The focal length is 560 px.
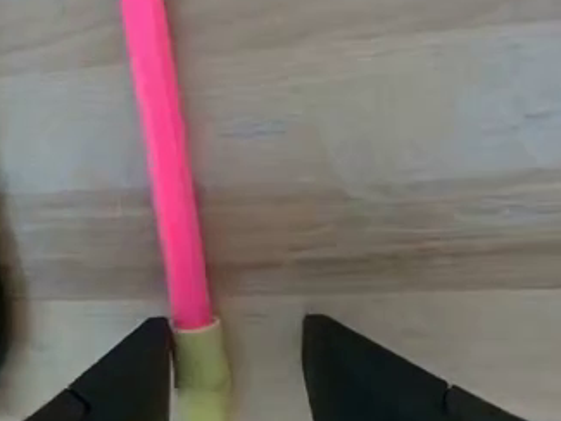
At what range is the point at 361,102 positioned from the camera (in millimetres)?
89

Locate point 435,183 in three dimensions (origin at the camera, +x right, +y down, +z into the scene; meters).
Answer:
(0.023, -0.004, 0.092)

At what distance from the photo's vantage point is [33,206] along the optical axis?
9.0cm

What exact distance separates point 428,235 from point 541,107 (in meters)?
0.024

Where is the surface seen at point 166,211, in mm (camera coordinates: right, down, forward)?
(-18, 0, 88)

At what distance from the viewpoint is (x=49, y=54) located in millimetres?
87

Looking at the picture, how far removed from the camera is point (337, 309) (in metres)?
0.094

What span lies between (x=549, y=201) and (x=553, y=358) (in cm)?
2.5

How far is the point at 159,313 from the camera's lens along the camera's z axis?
93 mm

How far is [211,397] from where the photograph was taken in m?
0.093

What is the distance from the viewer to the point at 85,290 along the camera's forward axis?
9.2 cm

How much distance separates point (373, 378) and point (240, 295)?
25 mm

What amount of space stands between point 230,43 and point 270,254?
0.111 ft

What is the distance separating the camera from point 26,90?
0.087m
